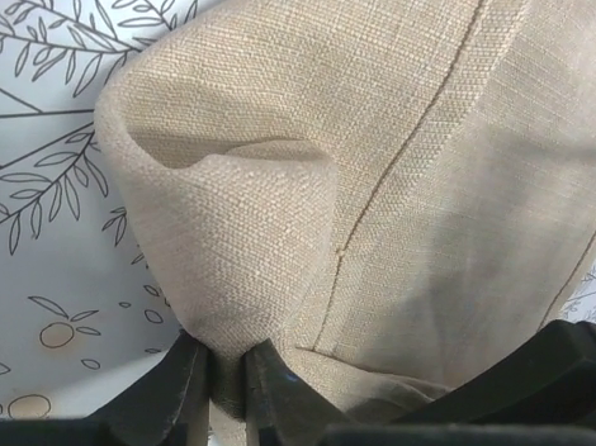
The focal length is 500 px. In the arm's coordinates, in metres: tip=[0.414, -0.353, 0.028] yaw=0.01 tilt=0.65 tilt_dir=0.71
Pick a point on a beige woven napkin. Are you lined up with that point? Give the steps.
Beige woven napkin: at (377, 164)
Where the gripper would land if lowered straight down: (214, 323)
Gap right in the picture ≈ 0.055 m
Gap up in the picture ≈ 0.045 m
Picture right, in the arm's axes = (cos(yaw), sin(yaw)) = (cos(0.01), sin(0.01)) = (1.000, 0.010)
Picture up, in the arm's axes = (-sin(yaw), cos(yaw)) = (-0.010, 1.000)
Move = gap right × picture right + gap up × picture up = 0.055 × (1.000, 0.010) + 0.045 × (-0.010, 1.000) = (0.055, 0.046) m
Goal = tip + move = (0.414, -0.353) + (0.055, 0.046) = (0.469, -0.307) m
Distance to move = √(0.055² + 0.046²) = 0.072 m
Lined up (within 0.02 m)? 0.072 ≥ 0.02, so no
